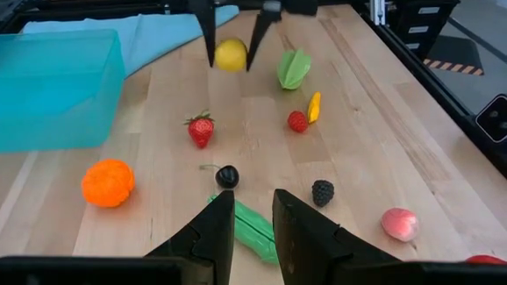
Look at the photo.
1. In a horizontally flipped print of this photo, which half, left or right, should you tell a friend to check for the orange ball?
right
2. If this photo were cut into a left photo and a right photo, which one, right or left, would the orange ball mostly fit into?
left
